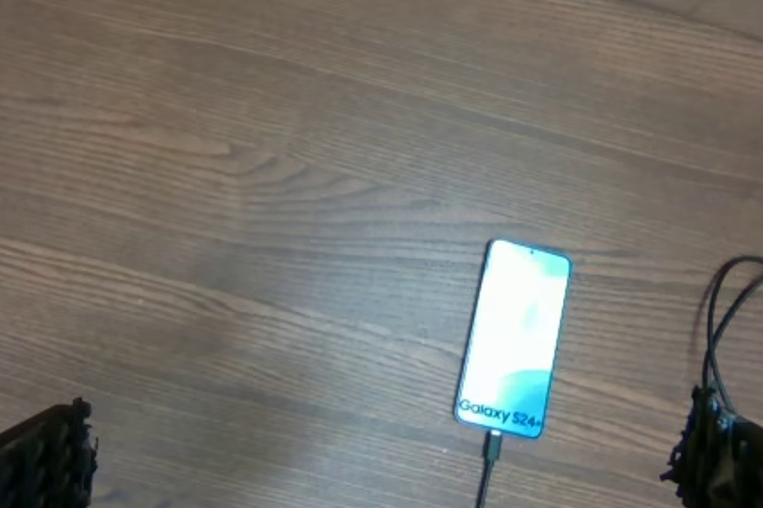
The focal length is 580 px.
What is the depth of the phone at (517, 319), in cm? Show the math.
True size ≈ 15.6 cm
Edges: (496, 427), (533, 246)
Size in the image = √((533 - 496)² + (427 - 246)²) = 185 px
Distance from the camera = focal length × true size / size in the image = 580 × 15.6 / 185 = 48.9 cm
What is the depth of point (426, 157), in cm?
51.9
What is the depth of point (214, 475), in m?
0.446
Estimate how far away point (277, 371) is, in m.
0.466
